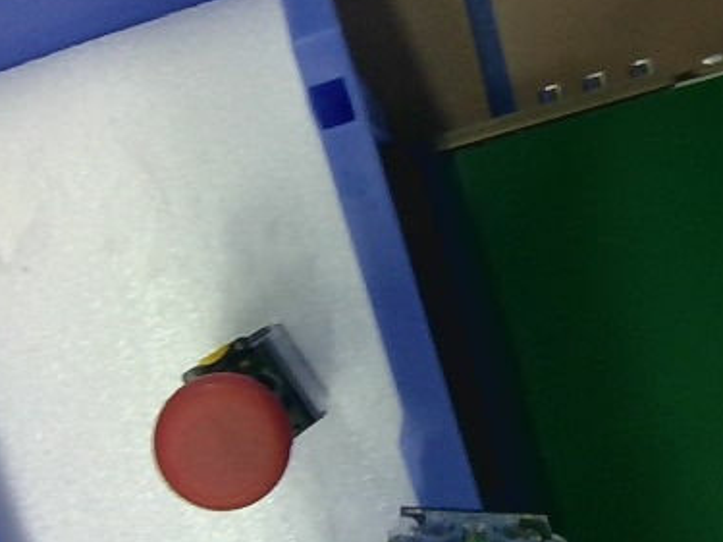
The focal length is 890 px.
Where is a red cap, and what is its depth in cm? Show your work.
Pixel: (222, 429)
Endpoints: (192, 502), (253, 380)
Apparent span = sqrt((253 - 192)^2 + (502 - 380)^2) = 136 px
Physical span ≈ 3.6 cm
Distance from the camera = focal length * physical span / apparent span = 890 * 3.6 / 136 = 23.6 cm
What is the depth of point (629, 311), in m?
0.272
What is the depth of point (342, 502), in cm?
32.1
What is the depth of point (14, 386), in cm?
31.5
